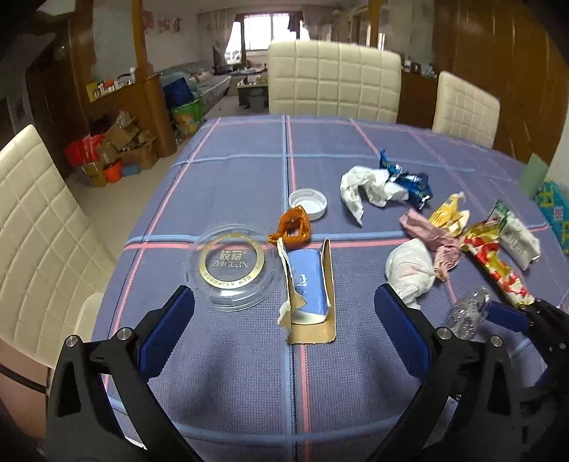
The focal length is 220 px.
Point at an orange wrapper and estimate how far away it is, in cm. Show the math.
Location: (293, 227)
Edges: (279, 220), (311, 240)
Size in the image = √((311 - 279)² + (240 - 220)²) = 38 px
Actual size ≈ 3.4 cm
Distance = focal length · actual size / size in the image = 220 · 3.4 / 38 = 19.7 cm
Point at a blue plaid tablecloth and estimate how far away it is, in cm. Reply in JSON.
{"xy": [231, 178], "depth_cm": 27.6}
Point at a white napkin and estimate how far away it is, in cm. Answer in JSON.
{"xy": [370, 188], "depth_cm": 23.2}
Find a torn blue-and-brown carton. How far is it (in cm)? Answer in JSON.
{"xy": [309, 288], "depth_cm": 17.0}
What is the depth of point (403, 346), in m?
0.072
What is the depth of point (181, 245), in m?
0.199
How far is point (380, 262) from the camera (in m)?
0.186
